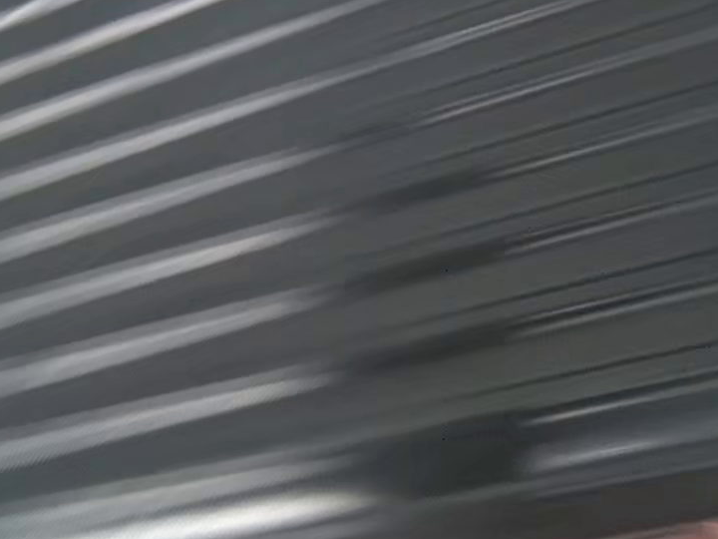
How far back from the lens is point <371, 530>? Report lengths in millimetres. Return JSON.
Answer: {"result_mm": 170}
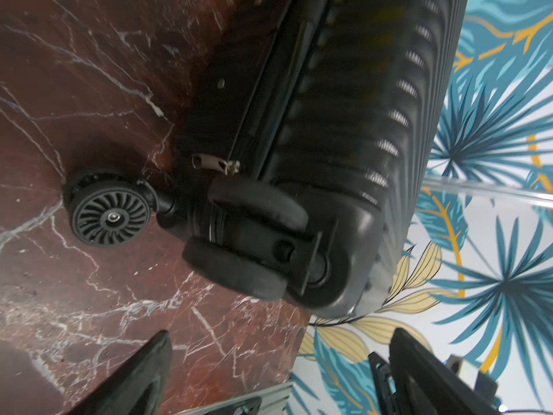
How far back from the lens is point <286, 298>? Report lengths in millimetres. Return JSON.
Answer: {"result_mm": 146}
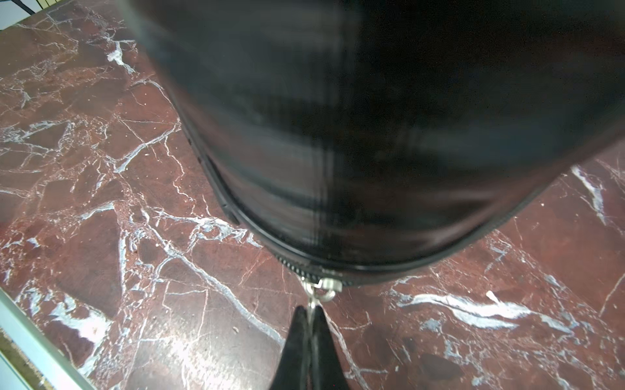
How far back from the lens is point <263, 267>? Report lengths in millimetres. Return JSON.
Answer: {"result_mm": 190}
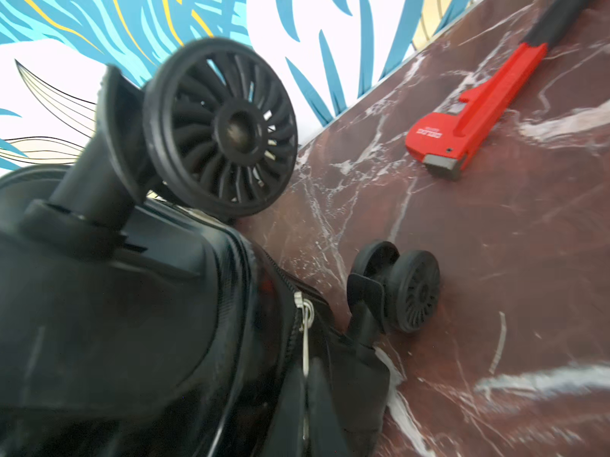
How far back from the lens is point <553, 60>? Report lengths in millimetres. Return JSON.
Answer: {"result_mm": 200}
